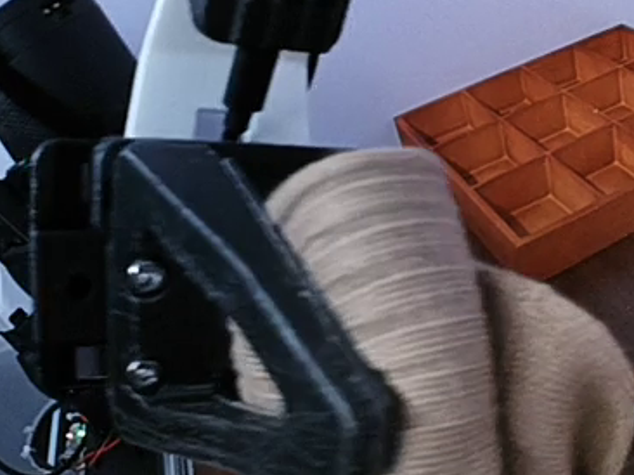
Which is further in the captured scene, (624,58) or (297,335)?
(624,58)

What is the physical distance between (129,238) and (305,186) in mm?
44

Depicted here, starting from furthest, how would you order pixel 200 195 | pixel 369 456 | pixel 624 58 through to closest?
1. pixel 624 58
2. pixel 200 195
3. pixel 369 456

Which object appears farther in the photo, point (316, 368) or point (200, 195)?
point (200, 195)

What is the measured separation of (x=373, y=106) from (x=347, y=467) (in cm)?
59.8

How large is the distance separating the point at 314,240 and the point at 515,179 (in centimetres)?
46.6

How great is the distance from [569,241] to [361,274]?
0.41m

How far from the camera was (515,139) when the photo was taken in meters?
0.56

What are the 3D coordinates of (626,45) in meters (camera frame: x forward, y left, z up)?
(0.651, -0.396, 0.235)

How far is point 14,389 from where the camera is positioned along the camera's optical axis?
55.8cm

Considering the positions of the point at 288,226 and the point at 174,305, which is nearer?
the point at 288,226

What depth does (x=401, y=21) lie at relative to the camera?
595mm

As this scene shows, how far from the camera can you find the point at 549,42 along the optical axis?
65.3 cm

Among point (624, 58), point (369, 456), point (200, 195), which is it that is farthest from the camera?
point (624, 58)

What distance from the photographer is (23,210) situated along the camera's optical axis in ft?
0.79

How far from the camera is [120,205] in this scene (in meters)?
0.12

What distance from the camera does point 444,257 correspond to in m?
0.08

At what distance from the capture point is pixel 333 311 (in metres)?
0.08

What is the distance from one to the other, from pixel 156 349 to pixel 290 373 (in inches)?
1.82

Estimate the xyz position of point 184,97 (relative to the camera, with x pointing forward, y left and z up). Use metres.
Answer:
(0.144, 0.033, 0.035)

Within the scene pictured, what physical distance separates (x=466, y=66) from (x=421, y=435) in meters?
0.63

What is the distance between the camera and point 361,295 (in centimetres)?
8.0

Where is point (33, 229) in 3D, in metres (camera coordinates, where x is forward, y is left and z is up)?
(0.120, 0.062, 0.001)
